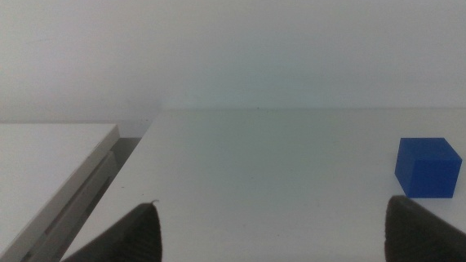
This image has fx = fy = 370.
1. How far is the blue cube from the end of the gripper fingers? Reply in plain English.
I'd put it at 32.2 cm.
